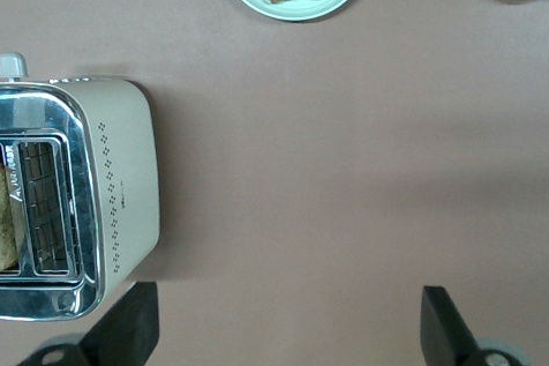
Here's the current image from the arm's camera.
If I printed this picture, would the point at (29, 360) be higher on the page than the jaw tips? No.
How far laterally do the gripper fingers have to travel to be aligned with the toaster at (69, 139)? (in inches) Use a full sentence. Relative to the jaws, the side-to-side position of the toaster at (69, 139) is 9.2 inches left.
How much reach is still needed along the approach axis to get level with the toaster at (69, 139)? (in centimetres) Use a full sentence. Moving straight along its axis, the tool tip reaches the level of the toaster at (69, 139) after 27.6 centimetres.
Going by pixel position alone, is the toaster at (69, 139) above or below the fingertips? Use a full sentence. In the image, the toaster at (69, 139) is above the fingertips.
